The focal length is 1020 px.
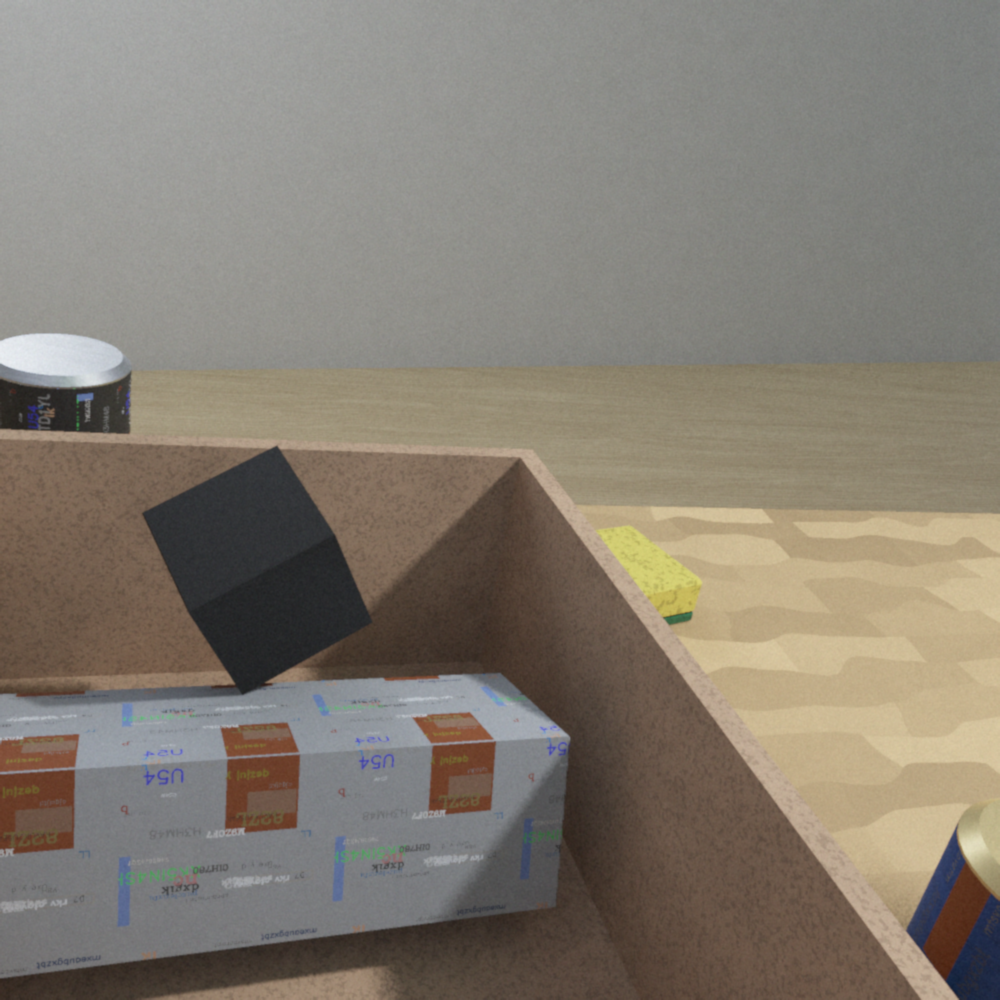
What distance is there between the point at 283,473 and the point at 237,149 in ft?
7.69

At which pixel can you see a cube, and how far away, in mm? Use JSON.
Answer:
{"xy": [258, 569], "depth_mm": 339}

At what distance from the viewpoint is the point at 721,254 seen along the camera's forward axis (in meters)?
3.38

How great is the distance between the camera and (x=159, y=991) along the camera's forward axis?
1.084ft

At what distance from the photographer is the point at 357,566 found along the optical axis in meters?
0.48

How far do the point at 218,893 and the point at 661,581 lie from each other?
1.094 ft

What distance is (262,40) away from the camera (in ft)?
7.86

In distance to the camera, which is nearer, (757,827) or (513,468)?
(757,827)

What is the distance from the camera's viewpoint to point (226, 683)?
0.48 metres

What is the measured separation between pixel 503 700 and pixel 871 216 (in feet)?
12.09

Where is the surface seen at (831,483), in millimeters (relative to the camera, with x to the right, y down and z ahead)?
(895, -45, 2748)

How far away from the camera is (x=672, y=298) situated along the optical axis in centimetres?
336.8

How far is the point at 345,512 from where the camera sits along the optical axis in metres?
0.47

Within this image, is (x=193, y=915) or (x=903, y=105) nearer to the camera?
(x=193, y=915)

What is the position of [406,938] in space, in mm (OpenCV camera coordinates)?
(-34, 157, 366)

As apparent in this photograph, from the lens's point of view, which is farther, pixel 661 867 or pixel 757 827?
pixel 661 867

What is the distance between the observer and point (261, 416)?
2.48m

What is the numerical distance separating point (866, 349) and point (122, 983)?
402.0 cm
